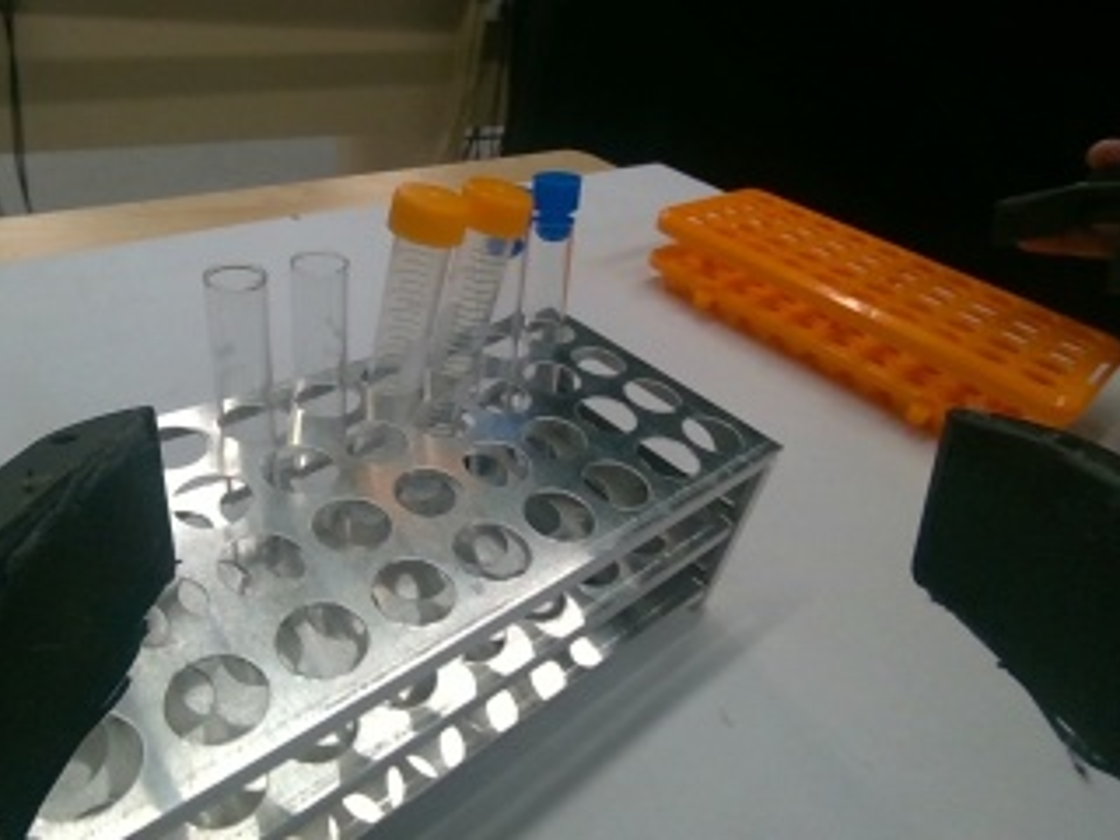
nearer the camera, the blue cap or the orange rack:
the blue cap
longest extent of the orange rack:
233 mm
